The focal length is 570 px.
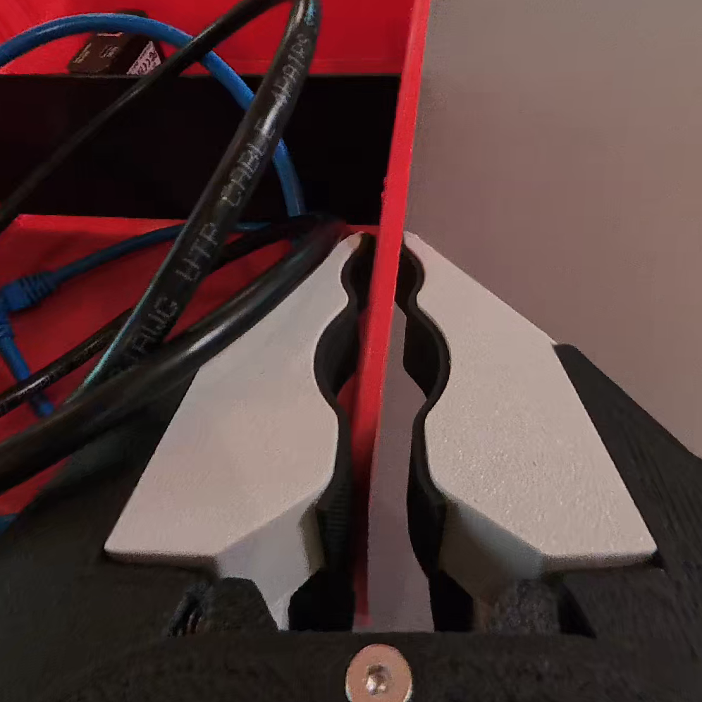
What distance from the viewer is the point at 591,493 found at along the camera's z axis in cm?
7.1

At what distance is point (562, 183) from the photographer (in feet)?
0.830

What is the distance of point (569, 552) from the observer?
0.217ft

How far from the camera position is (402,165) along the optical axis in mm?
129

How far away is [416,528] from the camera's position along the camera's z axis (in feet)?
0.266

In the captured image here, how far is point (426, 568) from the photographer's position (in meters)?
0.177

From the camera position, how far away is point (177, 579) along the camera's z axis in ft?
0.221

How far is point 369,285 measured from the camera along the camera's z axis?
125mm
